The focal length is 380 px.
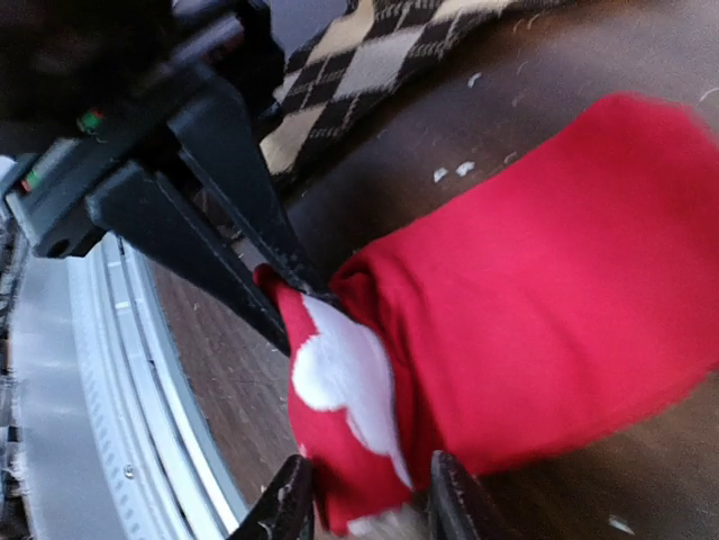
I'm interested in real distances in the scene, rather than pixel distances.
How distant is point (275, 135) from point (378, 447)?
0.150 meters

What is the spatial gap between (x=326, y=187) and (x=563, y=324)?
0.111m

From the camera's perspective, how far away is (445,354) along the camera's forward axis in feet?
0.353

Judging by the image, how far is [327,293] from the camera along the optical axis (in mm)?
109

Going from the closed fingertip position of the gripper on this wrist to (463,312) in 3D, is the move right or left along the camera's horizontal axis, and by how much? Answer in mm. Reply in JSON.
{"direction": "right", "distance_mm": 28}

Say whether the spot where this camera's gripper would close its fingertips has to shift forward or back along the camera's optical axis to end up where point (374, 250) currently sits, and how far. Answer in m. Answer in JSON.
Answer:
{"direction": "forward", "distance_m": 0.042}

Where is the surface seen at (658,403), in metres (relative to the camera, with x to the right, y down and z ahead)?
(0.078, 0.036, 0.075)

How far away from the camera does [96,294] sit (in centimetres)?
27.3

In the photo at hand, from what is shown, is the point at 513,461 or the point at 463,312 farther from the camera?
the point at 463,312

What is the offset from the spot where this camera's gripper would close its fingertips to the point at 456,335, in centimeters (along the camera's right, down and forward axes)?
(2.5, -3.5, 1.6)

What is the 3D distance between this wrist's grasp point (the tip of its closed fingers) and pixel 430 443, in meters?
0.019

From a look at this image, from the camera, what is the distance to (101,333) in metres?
0.254

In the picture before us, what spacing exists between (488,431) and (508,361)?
0.020 metres

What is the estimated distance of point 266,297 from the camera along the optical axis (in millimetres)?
104

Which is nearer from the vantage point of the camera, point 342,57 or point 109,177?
point 109,177

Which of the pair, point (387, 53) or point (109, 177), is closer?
point (109, 177)

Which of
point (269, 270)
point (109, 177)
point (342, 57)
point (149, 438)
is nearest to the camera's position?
point (109, 177)

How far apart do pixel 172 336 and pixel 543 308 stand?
0.642 ft

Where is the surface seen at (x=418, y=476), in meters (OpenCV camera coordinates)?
(0.015, 0.057, 0.093)

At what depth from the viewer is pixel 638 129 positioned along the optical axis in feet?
0.299

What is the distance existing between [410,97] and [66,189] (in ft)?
0.435

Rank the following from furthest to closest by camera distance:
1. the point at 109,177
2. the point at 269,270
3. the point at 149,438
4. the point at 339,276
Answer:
the point at 149,438 → the point at 339,276 → the point at 269,270 → the point at 109,177

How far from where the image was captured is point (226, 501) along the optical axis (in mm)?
149

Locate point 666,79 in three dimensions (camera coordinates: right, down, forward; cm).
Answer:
(10.8, -6.7, 9.5)

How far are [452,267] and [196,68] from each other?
0.095 meters

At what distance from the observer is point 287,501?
0.069 meters

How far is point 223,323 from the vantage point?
0.177 metres
